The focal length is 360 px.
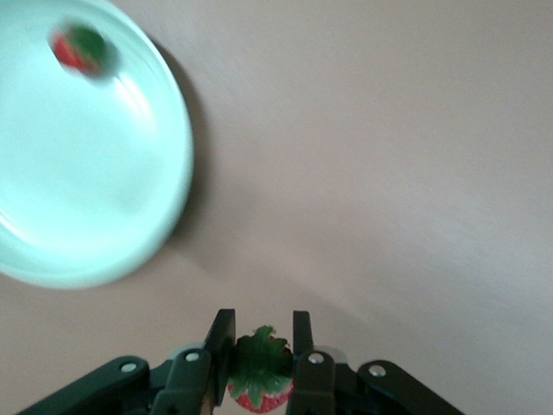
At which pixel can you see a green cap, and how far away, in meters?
(260, 380), 0.138 meters

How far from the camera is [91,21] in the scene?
23.6 centimetres

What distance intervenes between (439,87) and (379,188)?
0.260 ft

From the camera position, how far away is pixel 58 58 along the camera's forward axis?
232 millimetres

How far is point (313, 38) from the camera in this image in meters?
0.241

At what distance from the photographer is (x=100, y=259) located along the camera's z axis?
258 mm

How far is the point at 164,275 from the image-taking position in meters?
0.274

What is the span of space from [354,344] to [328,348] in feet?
0.071

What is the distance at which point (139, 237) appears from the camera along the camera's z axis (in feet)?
0.832

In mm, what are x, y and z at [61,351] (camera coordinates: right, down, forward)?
(-176, 118, 291)

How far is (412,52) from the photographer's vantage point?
237 mm

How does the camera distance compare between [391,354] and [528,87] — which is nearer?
[528,87]

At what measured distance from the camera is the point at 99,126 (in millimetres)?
255

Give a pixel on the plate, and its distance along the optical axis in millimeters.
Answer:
[73, 178], 261 millimeters

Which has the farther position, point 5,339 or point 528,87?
point 5,339

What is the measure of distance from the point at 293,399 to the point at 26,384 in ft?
1.031

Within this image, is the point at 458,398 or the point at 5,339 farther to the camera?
the point at 5,339

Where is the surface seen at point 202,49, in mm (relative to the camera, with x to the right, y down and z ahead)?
(-51, -110, 247)

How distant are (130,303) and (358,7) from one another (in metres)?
0.273
